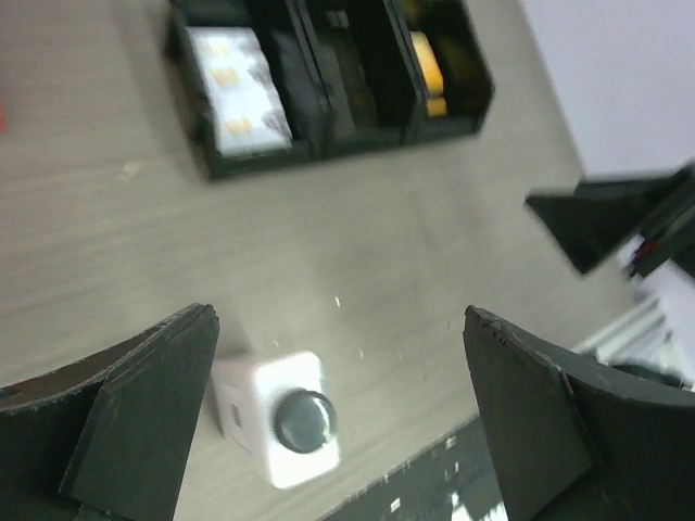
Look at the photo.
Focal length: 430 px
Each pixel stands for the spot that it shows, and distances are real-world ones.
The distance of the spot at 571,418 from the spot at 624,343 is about 71.6 cm.
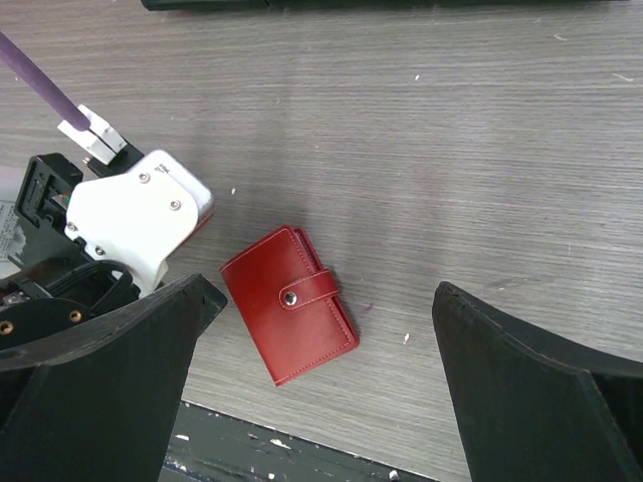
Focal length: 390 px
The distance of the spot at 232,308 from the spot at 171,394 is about 21.5 cm.
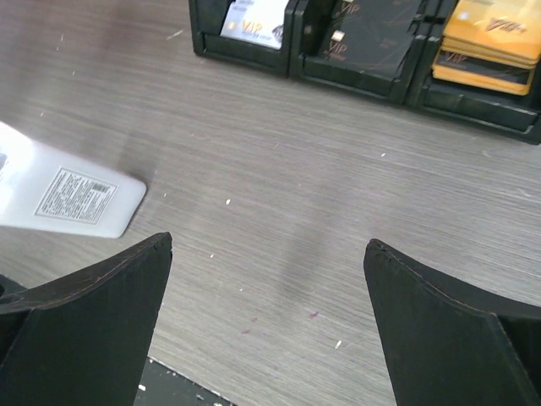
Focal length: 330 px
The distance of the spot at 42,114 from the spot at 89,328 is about 48.5 cm.
